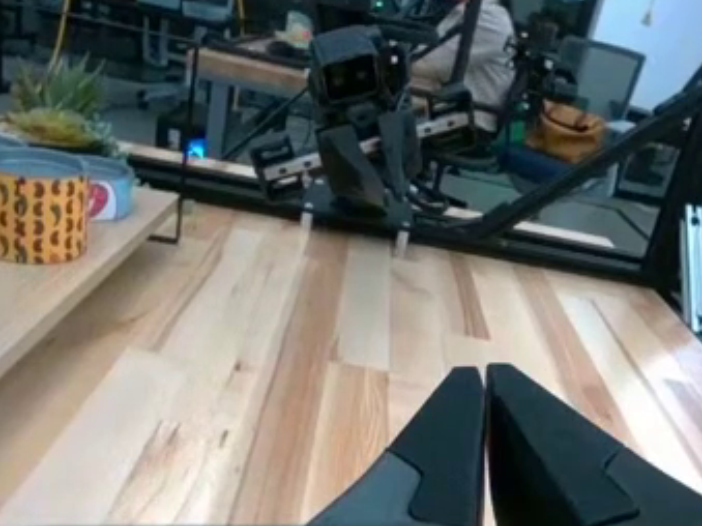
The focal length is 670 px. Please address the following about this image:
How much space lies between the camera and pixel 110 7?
11.463 feet

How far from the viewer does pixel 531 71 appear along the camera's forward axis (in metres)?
2.064

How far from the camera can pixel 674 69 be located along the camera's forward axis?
389.2 centimetres

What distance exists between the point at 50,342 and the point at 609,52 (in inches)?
137.51

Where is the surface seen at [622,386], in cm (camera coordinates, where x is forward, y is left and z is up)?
(53.0, -22.4, -10.2)

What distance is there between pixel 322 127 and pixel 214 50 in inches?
62.28

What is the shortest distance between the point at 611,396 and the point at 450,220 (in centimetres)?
32.5

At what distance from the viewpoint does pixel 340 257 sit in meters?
0.680

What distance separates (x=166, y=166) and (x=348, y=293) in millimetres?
312

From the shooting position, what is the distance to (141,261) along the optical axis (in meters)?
0.586

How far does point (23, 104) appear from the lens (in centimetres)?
69.0

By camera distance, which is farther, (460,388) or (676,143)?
(676,143)

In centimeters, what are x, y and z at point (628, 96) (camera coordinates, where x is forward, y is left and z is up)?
(349.9, -149.8, 90.1)

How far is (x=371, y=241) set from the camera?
2.435 feet

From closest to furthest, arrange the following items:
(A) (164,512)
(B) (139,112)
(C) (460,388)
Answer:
(C) (460,388), (A) (164,512), (B) (139,112)

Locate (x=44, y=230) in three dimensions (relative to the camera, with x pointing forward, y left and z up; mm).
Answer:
(441, 190, 20)

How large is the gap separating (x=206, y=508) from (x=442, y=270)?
416 millimetres

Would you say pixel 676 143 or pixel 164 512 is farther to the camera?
pixel 676 143

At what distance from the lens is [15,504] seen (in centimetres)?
32.4

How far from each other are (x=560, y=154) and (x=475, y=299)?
2669 mm

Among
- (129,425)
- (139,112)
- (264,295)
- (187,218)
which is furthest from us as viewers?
(139,112)

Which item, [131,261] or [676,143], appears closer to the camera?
[131,261]

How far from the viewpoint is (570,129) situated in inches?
125.94
